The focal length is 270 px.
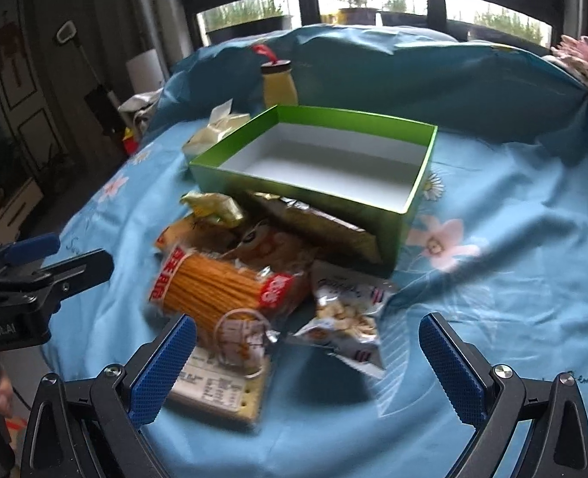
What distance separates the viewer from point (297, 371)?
0.624 ft

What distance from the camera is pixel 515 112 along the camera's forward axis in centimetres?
35.5

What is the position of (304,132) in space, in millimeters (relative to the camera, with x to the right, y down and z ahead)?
(16, -179, 427)

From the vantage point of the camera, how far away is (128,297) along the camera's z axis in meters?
0.27

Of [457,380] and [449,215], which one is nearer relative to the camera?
[457,380]

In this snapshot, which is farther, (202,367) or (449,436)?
(202,367)

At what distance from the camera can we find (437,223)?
271mm

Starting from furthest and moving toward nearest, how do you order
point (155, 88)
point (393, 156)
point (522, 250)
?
point (155, 88), point (393, 156), point (522, 250)

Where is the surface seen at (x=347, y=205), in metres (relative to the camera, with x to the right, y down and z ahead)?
(0.045, -0.028, 0.221)

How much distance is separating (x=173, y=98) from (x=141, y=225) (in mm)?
550

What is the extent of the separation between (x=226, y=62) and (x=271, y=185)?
22.53 inches

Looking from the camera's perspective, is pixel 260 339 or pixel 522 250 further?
pixel 522 250

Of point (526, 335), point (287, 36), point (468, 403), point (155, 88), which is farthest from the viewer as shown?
point (155, 88)

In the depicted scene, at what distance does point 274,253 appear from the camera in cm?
23.4

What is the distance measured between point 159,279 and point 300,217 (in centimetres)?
15.8

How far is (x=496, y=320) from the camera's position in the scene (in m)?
0.18

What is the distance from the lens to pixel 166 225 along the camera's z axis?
1.142 ft

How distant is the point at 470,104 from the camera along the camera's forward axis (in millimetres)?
400

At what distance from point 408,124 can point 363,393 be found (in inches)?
12.93

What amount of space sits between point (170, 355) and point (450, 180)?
37.6 cm

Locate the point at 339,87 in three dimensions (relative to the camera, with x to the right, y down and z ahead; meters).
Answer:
(0.096, -0.331, 0.511)

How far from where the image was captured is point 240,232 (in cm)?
28.7

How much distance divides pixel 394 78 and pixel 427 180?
286 millimetres
